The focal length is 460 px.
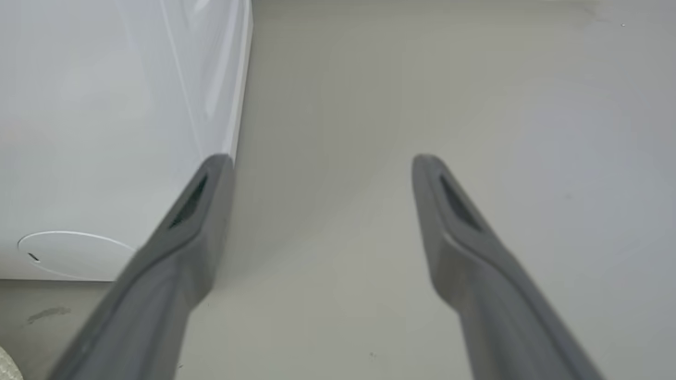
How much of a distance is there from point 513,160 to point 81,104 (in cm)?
53.9

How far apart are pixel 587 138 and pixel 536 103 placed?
8.7 cm

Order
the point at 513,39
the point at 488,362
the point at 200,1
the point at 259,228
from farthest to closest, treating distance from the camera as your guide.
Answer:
the point at 513,39
the point at 259,228
the point at 200,1
the point at 488,362

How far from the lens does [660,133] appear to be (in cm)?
66.8

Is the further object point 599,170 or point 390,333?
point 599,170

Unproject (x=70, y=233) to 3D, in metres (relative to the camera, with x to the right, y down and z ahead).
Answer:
(-0.227, 0.037, 0.379)

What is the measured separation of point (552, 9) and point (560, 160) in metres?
0.373

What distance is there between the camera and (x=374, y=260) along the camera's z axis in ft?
1.755

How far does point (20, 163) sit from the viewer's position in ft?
0.971

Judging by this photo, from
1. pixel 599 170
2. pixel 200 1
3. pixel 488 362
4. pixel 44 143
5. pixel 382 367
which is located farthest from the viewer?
pixel 599 170

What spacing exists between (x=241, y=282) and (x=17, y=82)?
1.064 feet

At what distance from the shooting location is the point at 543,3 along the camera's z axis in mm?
845

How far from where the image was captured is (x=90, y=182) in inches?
12.54

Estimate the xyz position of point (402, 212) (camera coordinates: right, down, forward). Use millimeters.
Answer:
(79, 26, 573)

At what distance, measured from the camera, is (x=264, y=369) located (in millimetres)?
463

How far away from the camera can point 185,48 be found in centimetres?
32.5

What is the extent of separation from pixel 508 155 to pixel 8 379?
0.602 m

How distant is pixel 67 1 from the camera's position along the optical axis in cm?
19.8

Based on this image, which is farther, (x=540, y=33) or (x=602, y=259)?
(x=540, y=33)

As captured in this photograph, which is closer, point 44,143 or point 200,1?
point 44,143

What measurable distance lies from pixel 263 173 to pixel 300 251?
0.123 metres

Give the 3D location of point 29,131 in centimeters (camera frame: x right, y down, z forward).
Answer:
(-19.4, -3.6, 27.1)

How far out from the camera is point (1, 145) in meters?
0.280
